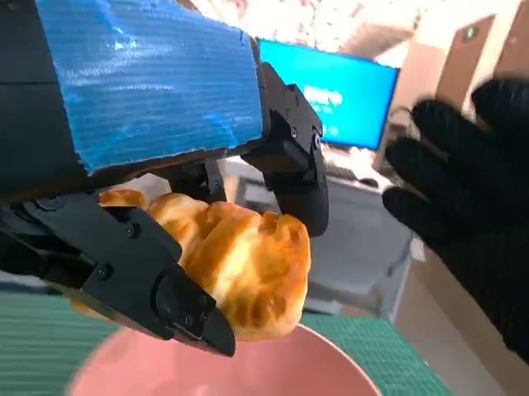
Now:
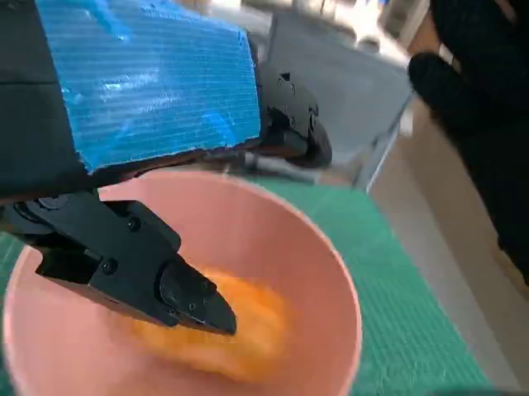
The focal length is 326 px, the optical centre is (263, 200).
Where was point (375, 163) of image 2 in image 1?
[394, 292]
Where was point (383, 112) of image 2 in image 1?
[392, 241]
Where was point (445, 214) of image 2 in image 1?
[484, 346]
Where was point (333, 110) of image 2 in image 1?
[344, 242]
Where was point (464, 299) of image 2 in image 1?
out of view
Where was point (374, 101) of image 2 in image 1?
[381, 231]
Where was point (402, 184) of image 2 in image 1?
[428, 313]
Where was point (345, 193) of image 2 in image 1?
[368, 321]
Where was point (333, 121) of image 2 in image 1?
[345, 252]
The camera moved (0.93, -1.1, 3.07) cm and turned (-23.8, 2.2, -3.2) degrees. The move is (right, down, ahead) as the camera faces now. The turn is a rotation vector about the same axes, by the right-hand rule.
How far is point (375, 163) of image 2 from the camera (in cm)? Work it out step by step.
In image 1: (394, 292)
Lens distortion: small
Corrected for the turn = (394, 292) rotated by (23.8, -2.2, 3.2) degrees = (374, 160)
Disparity in y = 160 - 163 = -3 px, too small to triangulate
Depth ~ 127.1 cm
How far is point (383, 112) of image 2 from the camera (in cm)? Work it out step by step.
In image 1: (392, 241)
Lens distortion: small
Corrected for the turn = (392, 241) rotated by (23.8, -2.2, 3.2) degrees = (383, 110)
Disparity in y = 110 - 112 = -2 px, too small to triangulate
Depth ~ 106.7 cm
